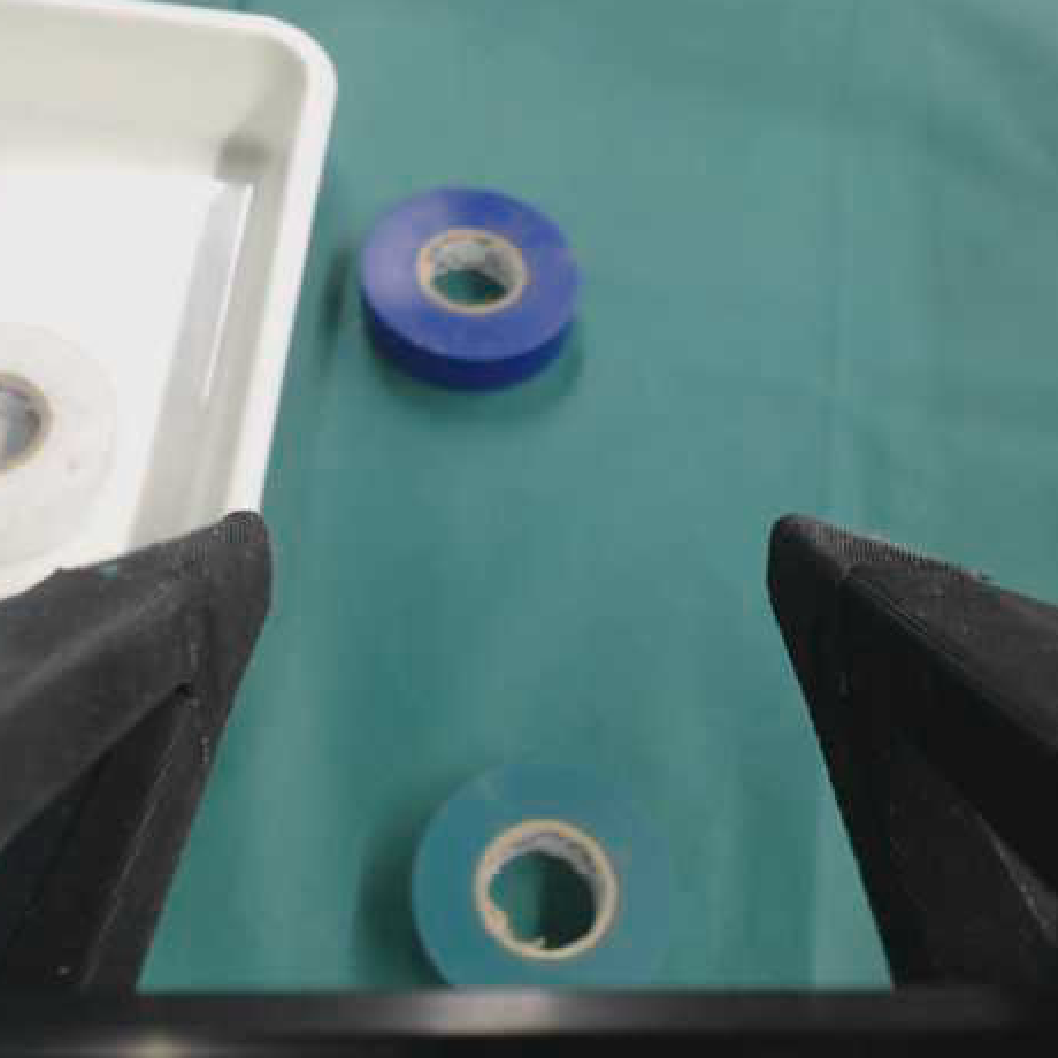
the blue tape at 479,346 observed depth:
18.9 inches.
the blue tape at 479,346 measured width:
2.8 inches.
